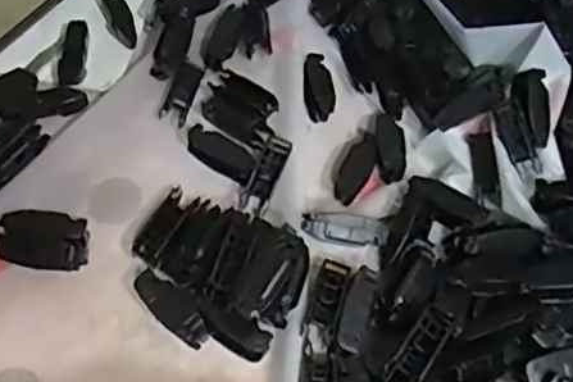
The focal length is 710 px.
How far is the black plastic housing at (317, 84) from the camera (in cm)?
48.8
